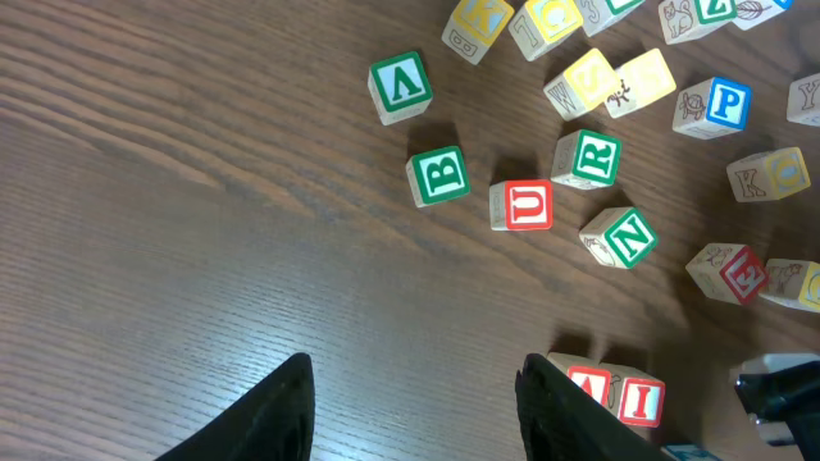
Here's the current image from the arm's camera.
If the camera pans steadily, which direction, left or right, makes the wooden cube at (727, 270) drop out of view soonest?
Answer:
Left.
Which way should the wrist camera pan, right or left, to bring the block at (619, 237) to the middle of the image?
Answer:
Right.
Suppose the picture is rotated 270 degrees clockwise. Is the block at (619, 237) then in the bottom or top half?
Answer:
Top.
